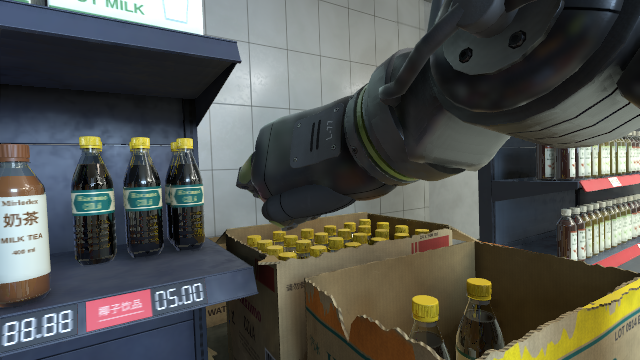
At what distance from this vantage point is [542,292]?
56.8cm

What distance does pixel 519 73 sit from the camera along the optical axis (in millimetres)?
92

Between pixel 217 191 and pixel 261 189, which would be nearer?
pixel 261 189

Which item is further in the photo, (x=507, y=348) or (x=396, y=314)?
(x=396, y=314)

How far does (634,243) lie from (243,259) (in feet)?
6.03

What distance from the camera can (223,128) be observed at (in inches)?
87.83

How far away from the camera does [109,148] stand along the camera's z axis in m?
0.75

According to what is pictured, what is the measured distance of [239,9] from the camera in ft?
7.50

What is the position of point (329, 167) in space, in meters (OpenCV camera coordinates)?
(0.005, -0.007, 0.185)

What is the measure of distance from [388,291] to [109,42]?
56.3 centimetres

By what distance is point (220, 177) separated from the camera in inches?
87.48

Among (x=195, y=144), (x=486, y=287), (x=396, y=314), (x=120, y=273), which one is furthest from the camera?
(x=195, y=144)

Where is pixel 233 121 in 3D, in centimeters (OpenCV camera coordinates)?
(-60.1, -40.6, 226.7)

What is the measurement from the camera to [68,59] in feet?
1.71

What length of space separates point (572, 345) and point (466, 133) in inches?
13.76

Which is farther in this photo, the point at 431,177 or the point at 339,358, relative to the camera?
the point at 339,358

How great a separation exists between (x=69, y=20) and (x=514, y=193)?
1.49m

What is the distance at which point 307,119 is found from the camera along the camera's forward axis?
20.7 centimetres

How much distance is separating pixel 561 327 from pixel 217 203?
210.3cm

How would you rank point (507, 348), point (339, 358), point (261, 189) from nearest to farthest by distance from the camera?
point (261, 189), point (507, 348), point (339, 358)

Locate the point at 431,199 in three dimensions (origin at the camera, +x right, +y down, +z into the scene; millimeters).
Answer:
(1158, 202, 3390)

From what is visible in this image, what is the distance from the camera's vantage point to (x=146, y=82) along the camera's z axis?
66.6 cm

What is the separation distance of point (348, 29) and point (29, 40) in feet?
8.76
